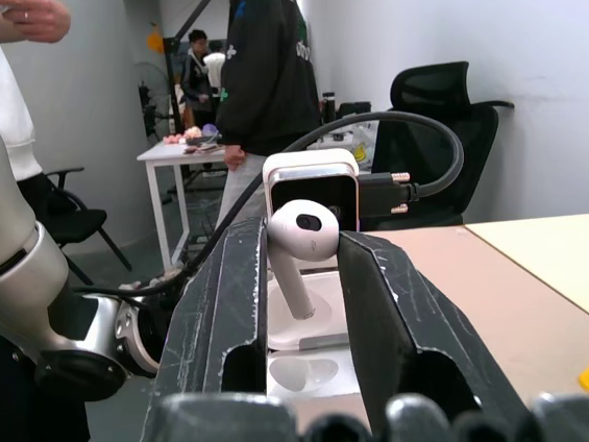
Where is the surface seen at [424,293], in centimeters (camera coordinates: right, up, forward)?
(2.2, -1.2, 7.0)

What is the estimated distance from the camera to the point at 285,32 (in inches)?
42.09

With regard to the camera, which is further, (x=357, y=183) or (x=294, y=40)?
(x=294, y=40)

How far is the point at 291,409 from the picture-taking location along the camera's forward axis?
46 mm

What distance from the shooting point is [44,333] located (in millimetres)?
274

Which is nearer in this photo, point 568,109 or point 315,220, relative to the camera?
point 315,220

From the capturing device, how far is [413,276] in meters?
0.07

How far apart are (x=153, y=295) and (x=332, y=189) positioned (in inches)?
6.56

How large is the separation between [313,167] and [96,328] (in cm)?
21.9

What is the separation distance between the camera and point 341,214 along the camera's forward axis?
181 millimetres

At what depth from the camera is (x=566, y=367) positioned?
0.39 metres

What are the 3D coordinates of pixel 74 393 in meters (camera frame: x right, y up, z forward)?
(-0.161, -0.126, 0.294)

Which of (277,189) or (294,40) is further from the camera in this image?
(294,40)

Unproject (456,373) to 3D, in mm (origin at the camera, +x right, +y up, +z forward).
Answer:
(23, -22, 60)

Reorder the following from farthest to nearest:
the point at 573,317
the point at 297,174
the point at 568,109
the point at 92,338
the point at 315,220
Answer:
the point at 568,109
the point at 573,317
the point at 92,338
the point at 297,174
the point at 315,220

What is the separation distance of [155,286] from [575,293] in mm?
488

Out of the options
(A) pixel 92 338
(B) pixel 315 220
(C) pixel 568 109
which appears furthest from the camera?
(C) pixel 568 109

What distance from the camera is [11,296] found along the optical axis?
0.797ft

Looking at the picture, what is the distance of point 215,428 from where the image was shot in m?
0.04

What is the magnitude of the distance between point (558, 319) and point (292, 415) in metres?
0.51

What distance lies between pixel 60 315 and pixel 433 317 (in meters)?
0.29

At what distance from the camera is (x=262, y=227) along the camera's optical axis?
0.296 feet

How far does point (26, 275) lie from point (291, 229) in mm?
218
